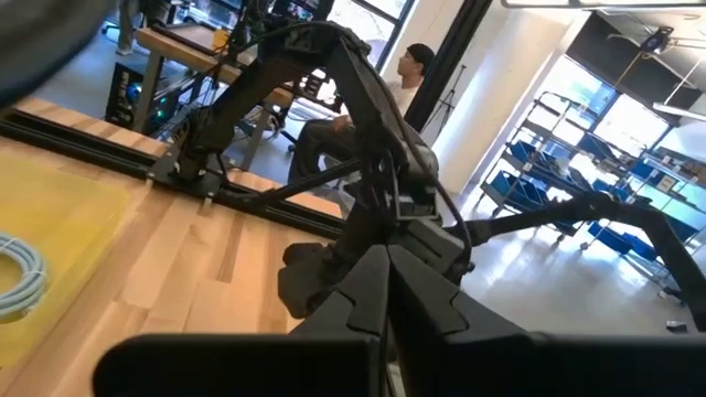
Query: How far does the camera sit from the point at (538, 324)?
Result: Depth: 278.3 cm.
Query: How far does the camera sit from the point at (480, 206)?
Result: Depth: 449.2 cm.
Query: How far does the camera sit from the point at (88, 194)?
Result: Depth: 56.5 cm.
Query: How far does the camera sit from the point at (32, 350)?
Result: Depth: 34.7 cm.
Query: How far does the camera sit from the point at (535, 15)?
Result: Depth: 402.0 cm.
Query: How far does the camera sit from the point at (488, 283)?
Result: Depth: 302.5 cm.
